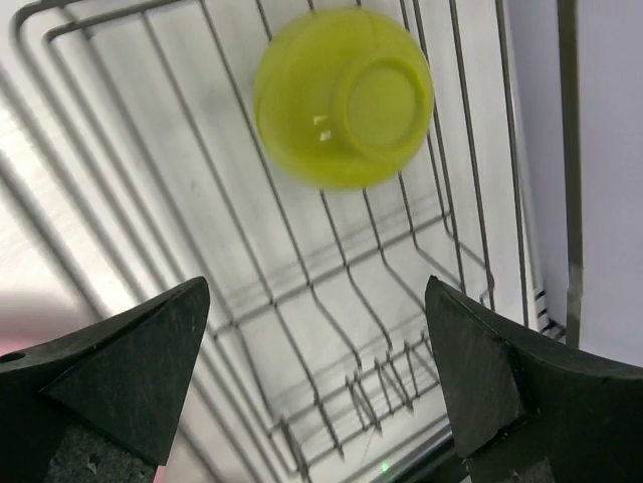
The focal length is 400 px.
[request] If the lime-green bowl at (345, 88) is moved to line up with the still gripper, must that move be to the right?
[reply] no
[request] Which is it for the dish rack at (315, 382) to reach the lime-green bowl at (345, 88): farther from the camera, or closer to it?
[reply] closer
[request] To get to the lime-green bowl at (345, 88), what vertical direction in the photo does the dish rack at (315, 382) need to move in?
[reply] up
